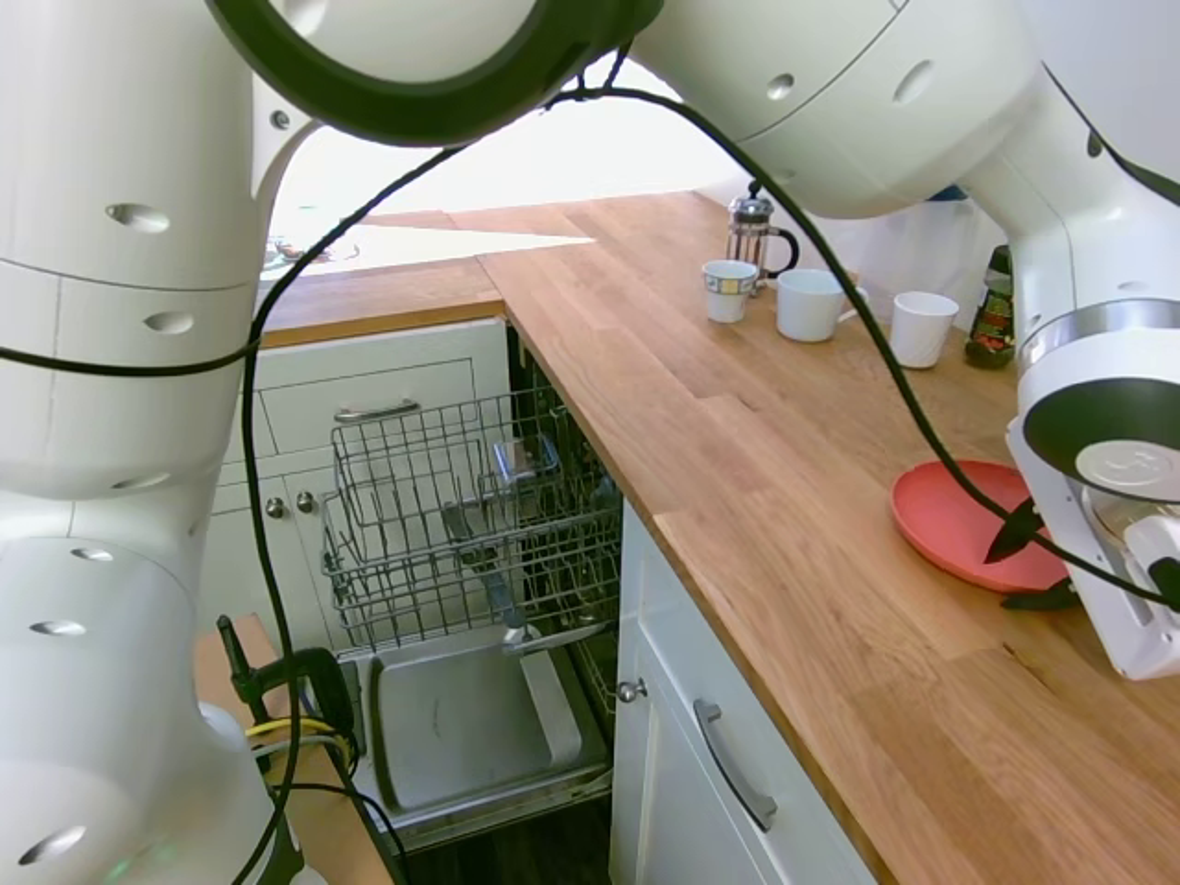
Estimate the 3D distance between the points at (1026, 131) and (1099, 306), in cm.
9.5
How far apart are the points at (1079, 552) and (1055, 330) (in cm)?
21.2
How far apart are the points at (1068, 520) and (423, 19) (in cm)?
53.7
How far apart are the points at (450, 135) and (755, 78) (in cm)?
11.6
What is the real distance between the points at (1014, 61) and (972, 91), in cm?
2.0
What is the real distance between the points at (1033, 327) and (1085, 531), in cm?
19.2
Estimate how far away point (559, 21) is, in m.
0.167
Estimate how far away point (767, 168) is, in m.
0.273
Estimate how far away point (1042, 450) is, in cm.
37.7
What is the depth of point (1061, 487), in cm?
51.1
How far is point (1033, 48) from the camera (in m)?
0.242
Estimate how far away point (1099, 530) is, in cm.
48.3
